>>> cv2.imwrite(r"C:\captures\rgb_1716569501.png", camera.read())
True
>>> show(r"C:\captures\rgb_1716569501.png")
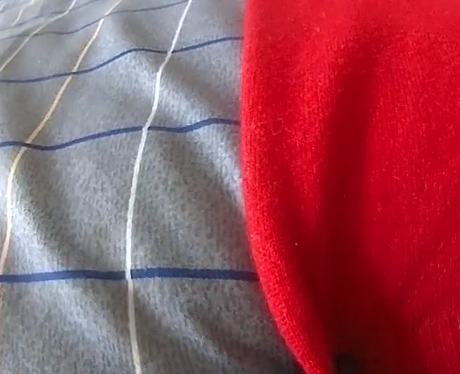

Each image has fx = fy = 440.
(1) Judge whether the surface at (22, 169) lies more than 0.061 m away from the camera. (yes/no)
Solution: yes
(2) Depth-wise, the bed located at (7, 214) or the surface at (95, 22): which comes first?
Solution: the bed located at (7, 214)
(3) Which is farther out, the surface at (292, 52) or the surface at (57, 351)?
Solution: the surface at (292, 52)
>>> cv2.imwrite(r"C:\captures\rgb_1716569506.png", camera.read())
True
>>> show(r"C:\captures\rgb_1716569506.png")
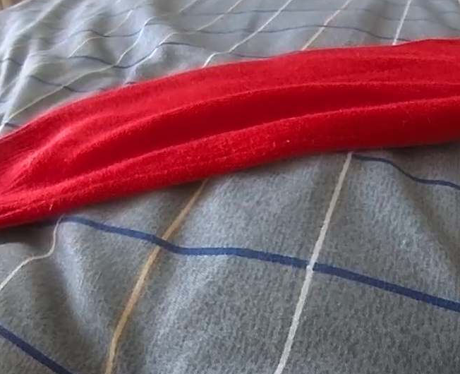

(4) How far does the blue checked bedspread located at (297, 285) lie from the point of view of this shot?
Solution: 0.107 m
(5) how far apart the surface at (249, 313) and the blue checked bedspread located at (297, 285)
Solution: 0.015 m
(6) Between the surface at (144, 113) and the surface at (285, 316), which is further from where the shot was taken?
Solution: the surface at (144, 113)
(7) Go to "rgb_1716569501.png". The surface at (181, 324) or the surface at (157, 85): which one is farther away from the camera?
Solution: the surface at (157, 85)
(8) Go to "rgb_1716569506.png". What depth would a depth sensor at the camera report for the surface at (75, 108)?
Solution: 0.200 m
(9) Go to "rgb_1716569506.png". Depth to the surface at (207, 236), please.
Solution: 0.127 m
